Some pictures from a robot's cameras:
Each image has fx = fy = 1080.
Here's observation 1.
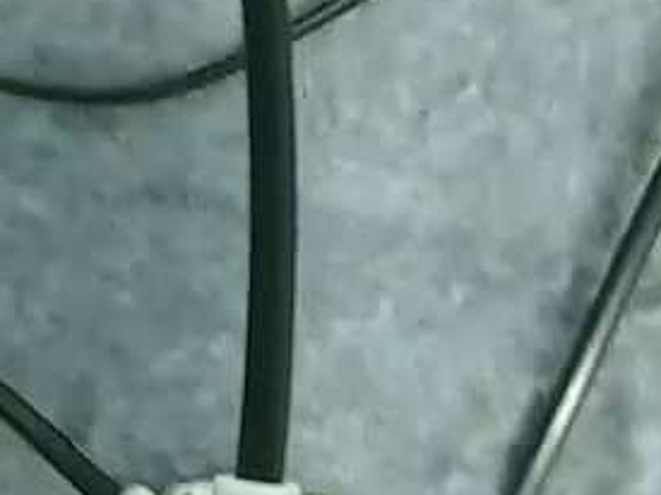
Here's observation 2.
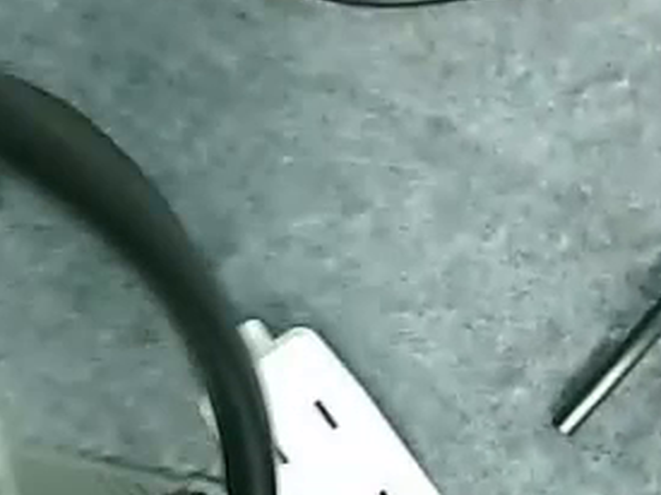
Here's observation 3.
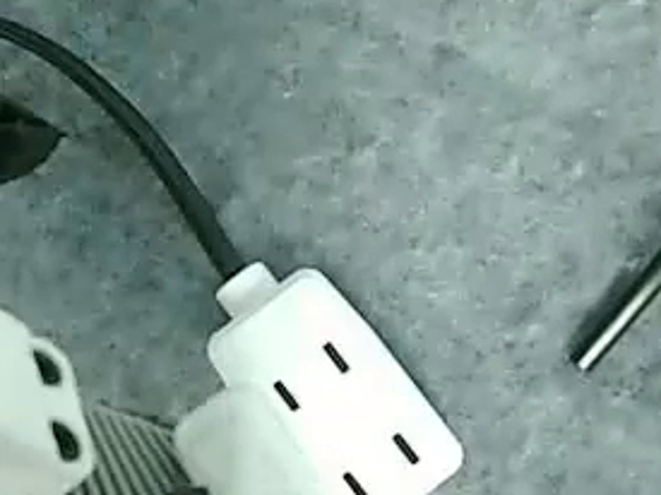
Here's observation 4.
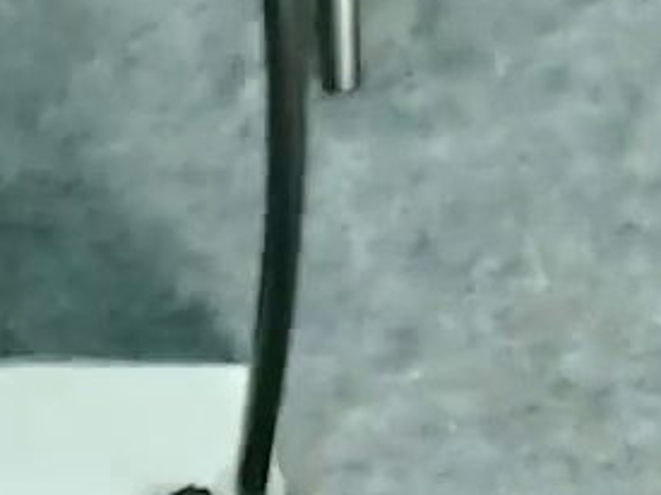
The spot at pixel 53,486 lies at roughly 5.2 in from the camera.
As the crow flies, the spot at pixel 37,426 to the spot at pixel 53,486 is 0.3 in.
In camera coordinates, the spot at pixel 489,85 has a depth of 5.5 in.
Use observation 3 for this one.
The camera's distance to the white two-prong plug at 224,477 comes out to 5.1 in.
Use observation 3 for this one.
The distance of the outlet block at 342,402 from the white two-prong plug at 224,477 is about 2.9 in.
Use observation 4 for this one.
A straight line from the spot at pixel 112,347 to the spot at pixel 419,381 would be 1.8 in long.
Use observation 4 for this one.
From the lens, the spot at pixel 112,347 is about 6.3 in away.
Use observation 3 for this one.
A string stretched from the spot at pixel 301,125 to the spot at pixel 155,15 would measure 1.6 in.
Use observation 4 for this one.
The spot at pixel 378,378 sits 6.0 in from the camera.
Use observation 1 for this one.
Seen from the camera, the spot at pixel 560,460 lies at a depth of 7.3 in.
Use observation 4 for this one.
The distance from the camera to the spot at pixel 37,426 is 5.4 in.
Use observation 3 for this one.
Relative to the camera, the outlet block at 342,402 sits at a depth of 8.0 in.
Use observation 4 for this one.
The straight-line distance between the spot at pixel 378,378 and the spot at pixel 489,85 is 1.7 in.
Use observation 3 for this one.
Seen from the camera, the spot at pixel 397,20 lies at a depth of 9.1 in.
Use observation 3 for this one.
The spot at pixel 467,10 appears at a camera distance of 9.0 in.
